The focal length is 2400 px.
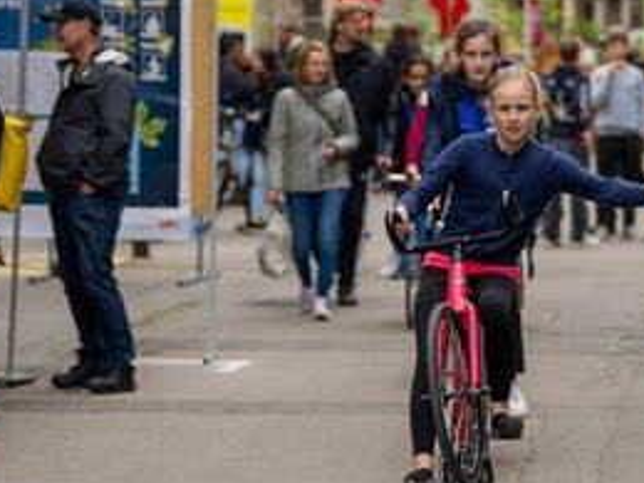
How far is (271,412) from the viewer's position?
13.3 meters

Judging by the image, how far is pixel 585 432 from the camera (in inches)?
492

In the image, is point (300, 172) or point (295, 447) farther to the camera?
point (300, 172)

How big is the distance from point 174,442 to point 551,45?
36.6 m

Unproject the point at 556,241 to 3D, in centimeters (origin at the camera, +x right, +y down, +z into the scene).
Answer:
(244, 0, 2504)

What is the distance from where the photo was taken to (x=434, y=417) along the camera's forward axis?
342 inches

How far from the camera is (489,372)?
9517 mm

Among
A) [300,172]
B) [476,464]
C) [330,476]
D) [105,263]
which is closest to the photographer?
[476,464]

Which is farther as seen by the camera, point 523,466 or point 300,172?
point 300,172

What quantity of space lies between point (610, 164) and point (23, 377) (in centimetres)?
1145

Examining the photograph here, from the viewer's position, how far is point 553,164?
948 centimetres

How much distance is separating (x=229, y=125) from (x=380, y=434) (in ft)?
52.1

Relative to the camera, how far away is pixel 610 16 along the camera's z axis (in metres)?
63.4

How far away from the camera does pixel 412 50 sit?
82.3ft

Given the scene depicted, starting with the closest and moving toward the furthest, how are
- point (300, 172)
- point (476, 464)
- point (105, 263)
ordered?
point (476, 464) → point (105, 263) → point (300, 172)

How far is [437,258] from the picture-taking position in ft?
30.9

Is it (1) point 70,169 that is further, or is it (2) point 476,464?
(1) point 70,169

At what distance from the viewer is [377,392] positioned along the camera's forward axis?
13.9m

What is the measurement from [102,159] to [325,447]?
7.26 feet

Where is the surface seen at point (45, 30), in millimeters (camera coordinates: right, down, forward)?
(-1823, -1398, 16164)

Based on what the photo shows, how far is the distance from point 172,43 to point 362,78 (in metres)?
2.07

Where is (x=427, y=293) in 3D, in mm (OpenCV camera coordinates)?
(410, 203, 9386)

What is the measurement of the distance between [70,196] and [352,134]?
3843 millimetres
